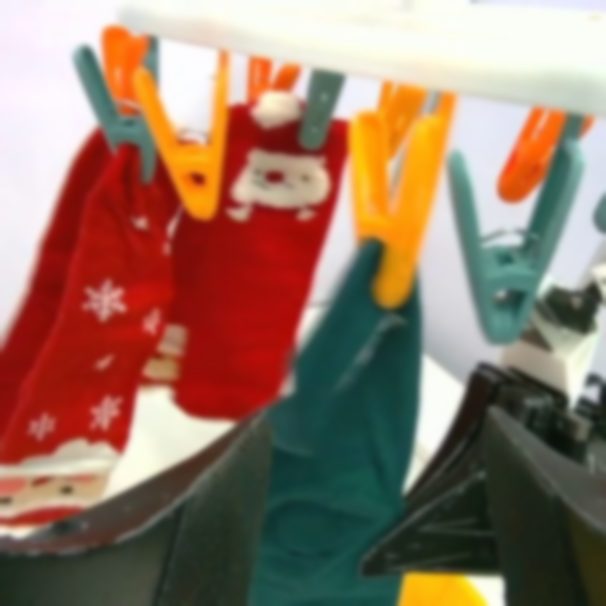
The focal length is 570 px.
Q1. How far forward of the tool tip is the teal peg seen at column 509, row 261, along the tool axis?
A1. That'd be 1.9 inches.

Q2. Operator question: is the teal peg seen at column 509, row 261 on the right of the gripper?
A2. Yes

